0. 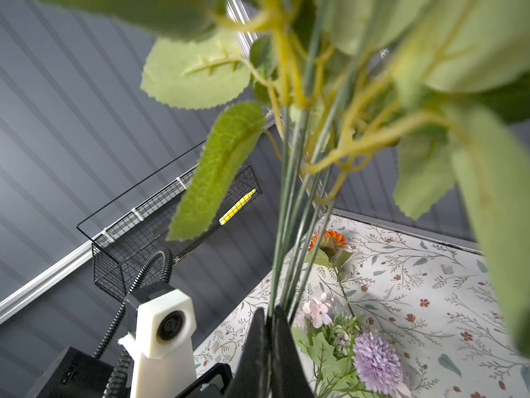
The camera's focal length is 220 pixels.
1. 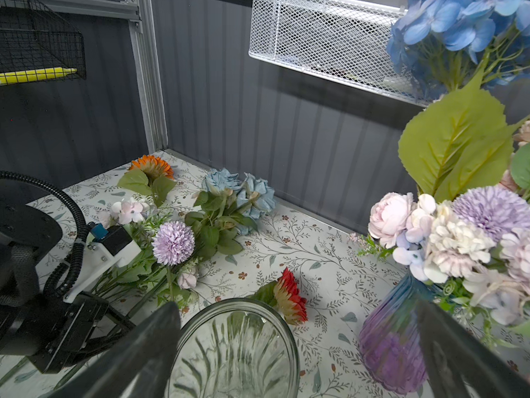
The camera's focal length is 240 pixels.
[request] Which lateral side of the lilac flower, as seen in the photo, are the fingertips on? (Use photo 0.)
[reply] left
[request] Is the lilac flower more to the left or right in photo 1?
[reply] left
